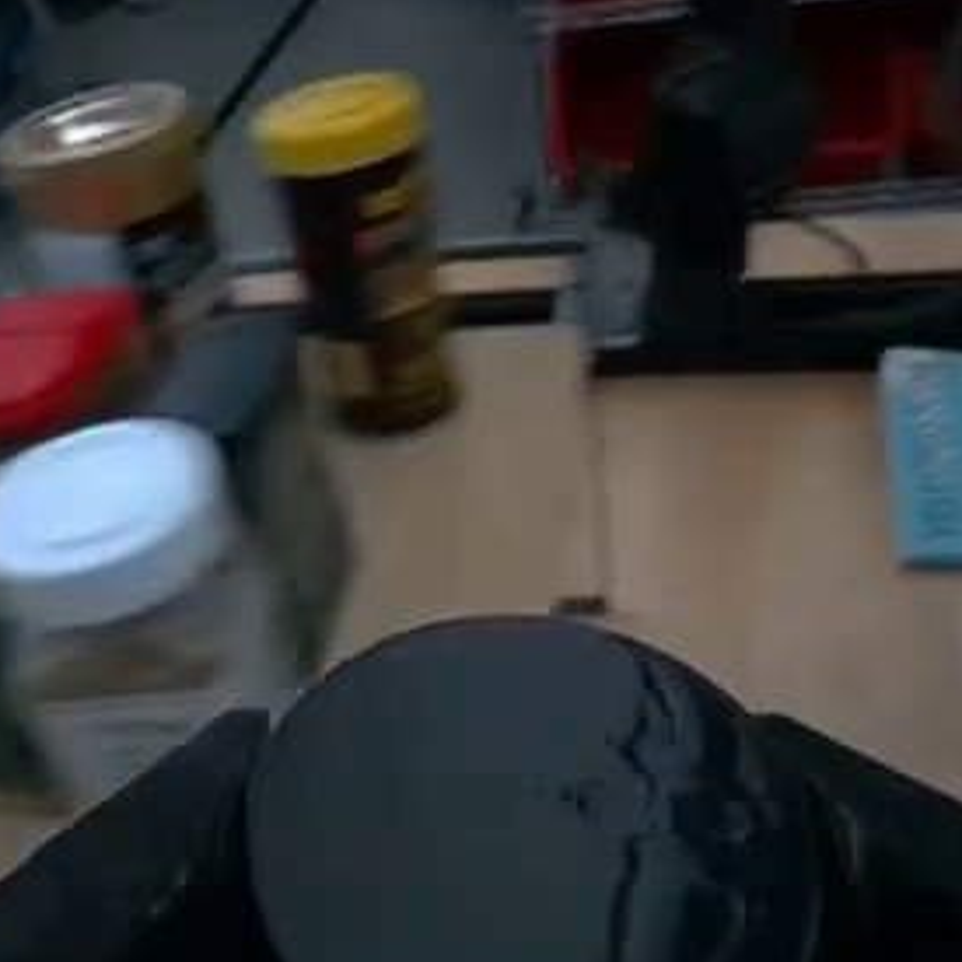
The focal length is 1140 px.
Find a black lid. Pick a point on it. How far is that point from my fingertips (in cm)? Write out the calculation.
Where the fingertips would meet: at (523, 772), depth: about 11.0 cm
Black lid: at (536, 865), depth: about 8.4 cm
Ahead = object depth - fingertip depth = 8.4 - 11.0 = -2.6 cm
Right of the fingertips: about -0.1 cm
Down from the fingertips: about 0.3 cm
Straight-line distance = sqrt(ahead^2 + right^2 + down^2) = sqrt((-2.6)^2 + (-0.1)^2 + 0.3^2) = 2.6 cm
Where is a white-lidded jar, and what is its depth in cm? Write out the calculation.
Pixel: (103, 547)
Edges: (4, 650), (254, 550)
Size in pixels = sqrt((254 - 4)^2 + (650 - 550)^2) = 269 px
Physical size: about 4.9 cm
Distance = focal length * physical size / size in pixels = 1140 * 4.9 / 269 = 20.8 cm
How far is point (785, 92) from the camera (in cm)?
53.9
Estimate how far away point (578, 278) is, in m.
0.710
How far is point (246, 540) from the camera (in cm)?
22.3
